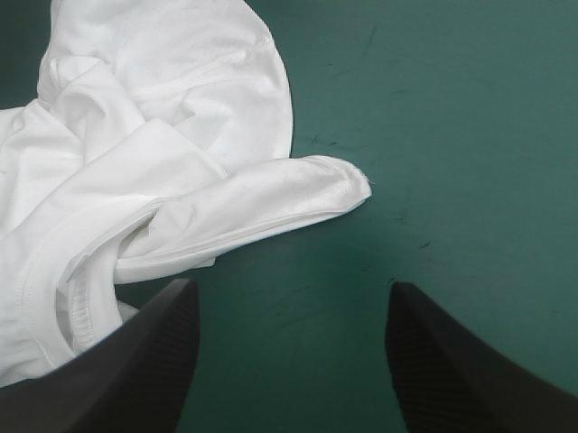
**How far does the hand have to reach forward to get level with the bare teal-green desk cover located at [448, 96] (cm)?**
20.1 cm

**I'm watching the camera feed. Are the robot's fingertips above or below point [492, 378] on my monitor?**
above

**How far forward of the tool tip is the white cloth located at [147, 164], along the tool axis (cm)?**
20.3 cm

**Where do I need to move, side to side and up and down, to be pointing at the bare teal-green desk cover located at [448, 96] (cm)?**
right 10.5 cm, then up 2.9 cm

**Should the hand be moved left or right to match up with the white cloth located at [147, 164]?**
left

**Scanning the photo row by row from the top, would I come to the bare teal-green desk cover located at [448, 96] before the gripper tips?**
yes

